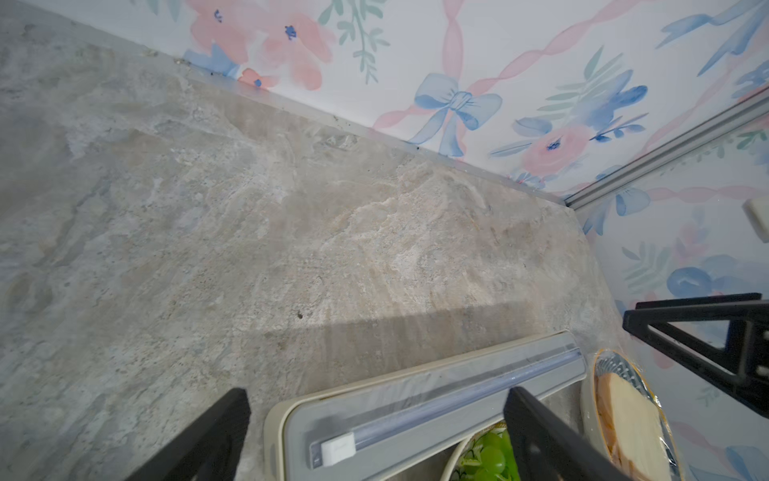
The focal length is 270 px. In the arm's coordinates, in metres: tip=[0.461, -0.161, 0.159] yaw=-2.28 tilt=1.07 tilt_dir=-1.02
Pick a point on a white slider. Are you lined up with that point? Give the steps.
White slider: at (337, 450)
Where the gripper would land if lowered vertically: (308, 402)
Gap right in the image ≈ 0.018 m
Gap up in the image ≈ -0.023 m
Image right, in the arm's axes = (cos(yaw), sin(yaw)) = (cos(-2.28), sin(-2.28)) = (-0.651, -0.759)
Image up, in the arm's axes = (-sin(yaw), cos(yaw)) = (0.759, -0.651)
Move = gap right * image right + gap up * image up = 0.018 * (-0.651, -0.759) + (-0.023) * (0.759, -0.651) = (-0.029, 0.001) m
Target = tip + move = (0.461, -0.161) + (-0.029, 0.001) = (0.432, -0.160) m
Length of the move = sqrt((-0.029)^2 + 0.001^2) = 0.029 m
Lined up (within 0.02 m)? 0.029 >= 0.02, so no
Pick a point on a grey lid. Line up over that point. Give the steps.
Grey lid: at (395, 399)
Where the gripper would land if lowered vertically: (308, 402)
Gap right in the image ≈ 0.060 m
Gap up in the image ≈ 0.002 m
Image right, in the arm's axes = (cos(yaw), sin(yaw)) = (cos(-2.28), sin(-2.28)) = (-0.651, -0.759)
Image up, in the arm's axes = (-sin(yaw), cos(yaw)) = (0.759, -0.651)
Move = gap right * image right + gap up * image up = 0.060 * (-0.651, -0.759) + 0.002 * (0.759, -0.651) = (-0.038, -0.047) m
Target = tip + move = (0.461, -0.161) + (-0.038, -0.047) = (0.423, -0.208) m
Length of the move = sqrt((-0.038)^2 + (-0.047)^2) = 0.060 m
Lined up before moving (within 0.02 m)? 0.060 >= 0.02, so no
